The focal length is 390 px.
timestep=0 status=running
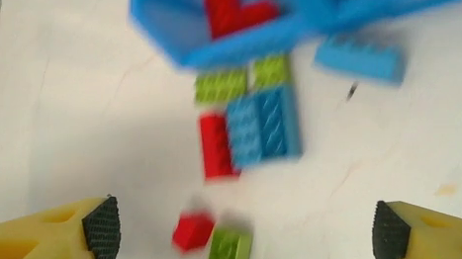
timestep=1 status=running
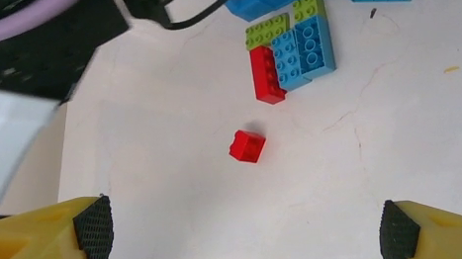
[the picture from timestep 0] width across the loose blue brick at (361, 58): 1 in
